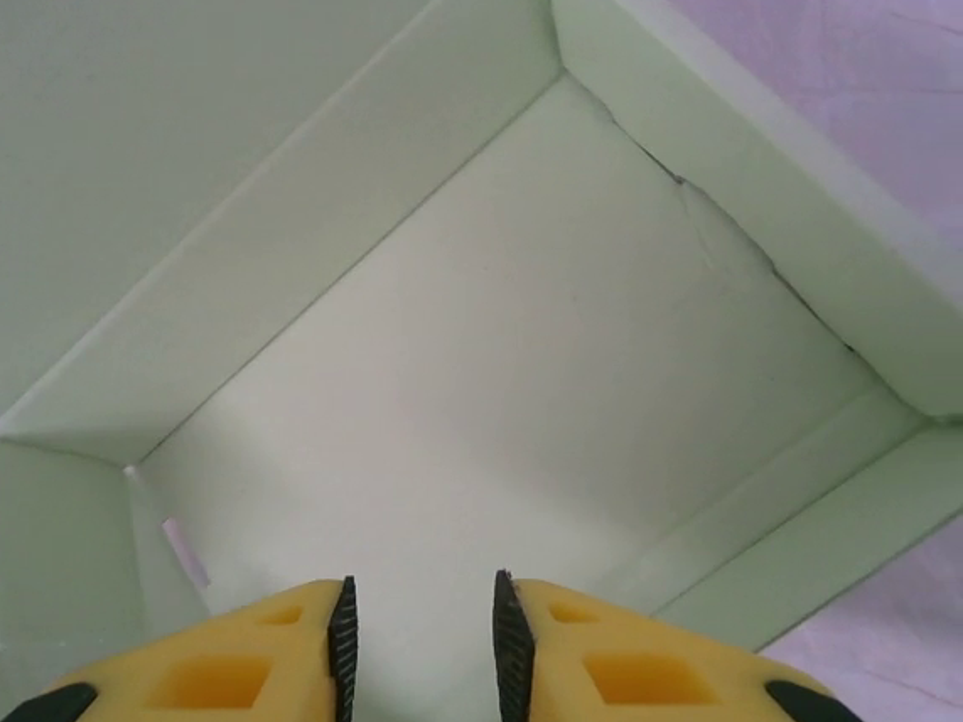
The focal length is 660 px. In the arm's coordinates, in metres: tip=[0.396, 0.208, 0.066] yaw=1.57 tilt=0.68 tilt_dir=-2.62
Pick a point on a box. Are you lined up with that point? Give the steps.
Box: at (417, 277)
Going straight down, the gripper lands at: (519, 555)
Error right in the picture ≈ -0.023 m
Error up in the picture ≈ 0.063 m
Picture right, in the arm's axes = (cos(yaw), sin(yaw)) = (cos(1.57), sin(1.57)) = (0.001, 1.000)
Picture up, in the arm's axes = (-sin(yaw), cos(yaw)) = (-1.000, 0.001)
Move = error right × picture right + error up × picture up = -0.023 × (0.001, 1.000) + 0.063 × (-1.000, 0.001) = (-0.063, -0.023) m
Goal = tip + move = (0.396, 0.208) + (-0.063, -0.023) = (0.333, 0.185) m
Length of the move = √((-0.063)² + (-0.023)²) = 0.067 m
Lined up (within 0.02 m)? 0.067 ≥ 0.02, so no
